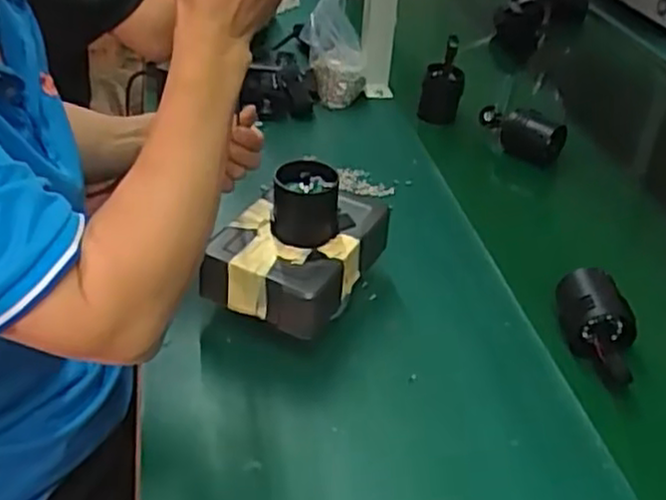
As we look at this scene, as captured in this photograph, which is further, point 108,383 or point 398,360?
point 108,383

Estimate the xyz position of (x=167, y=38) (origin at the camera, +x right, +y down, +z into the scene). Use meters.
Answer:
(-0.228, -0.293, 1.026)

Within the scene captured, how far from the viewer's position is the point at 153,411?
0.581 m

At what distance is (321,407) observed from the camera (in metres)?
0.576

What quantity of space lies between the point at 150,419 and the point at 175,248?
0.165 metres

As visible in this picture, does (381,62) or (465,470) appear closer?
(465,470)

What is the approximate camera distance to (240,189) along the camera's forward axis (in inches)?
37.36

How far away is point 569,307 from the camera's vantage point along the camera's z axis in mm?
668

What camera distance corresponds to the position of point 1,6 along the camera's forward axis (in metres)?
0.615

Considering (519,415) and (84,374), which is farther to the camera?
(84,374)

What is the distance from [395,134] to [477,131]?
11.4cm

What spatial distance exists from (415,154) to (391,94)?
16.2 cm

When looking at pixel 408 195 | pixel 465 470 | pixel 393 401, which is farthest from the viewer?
pixel 408 195

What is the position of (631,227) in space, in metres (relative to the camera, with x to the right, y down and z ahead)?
(0.603, -0.045, 1.467)

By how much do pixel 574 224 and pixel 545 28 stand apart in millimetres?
475

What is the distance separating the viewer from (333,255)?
0.628 metres

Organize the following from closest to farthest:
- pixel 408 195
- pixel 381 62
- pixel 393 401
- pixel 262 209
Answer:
pixel 393 401 < pixel 262 209 < pixel 408 195 < pixel 381 62

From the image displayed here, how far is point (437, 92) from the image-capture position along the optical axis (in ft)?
3.401

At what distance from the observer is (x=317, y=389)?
1.955 feet

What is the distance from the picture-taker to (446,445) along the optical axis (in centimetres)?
55.4

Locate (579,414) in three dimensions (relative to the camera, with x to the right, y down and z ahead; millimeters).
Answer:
(195, 130, 576)

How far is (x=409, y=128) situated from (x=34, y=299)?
0.688m

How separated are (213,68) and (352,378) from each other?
278mm
